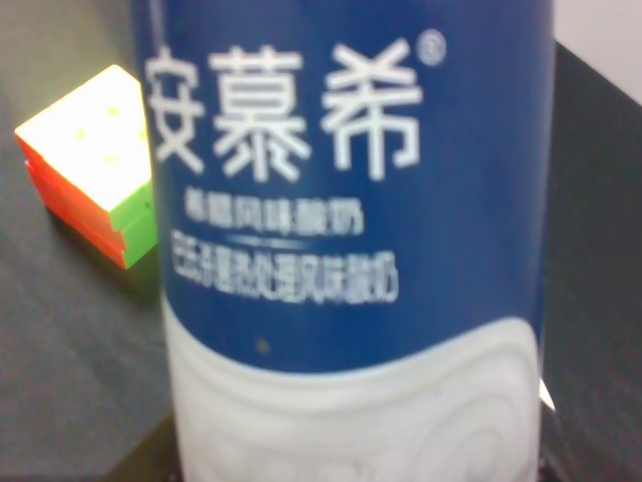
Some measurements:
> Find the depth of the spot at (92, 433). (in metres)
0.279 metres
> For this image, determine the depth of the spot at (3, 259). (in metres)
0.310 metres
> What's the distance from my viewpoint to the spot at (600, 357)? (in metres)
0.349 metres
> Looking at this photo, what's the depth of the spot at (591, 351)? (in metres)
0.350 metres
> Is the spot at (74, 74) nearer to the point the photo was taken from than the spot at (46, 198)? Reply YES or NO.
NO
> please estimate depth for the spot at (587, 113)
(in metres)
0.444 metres
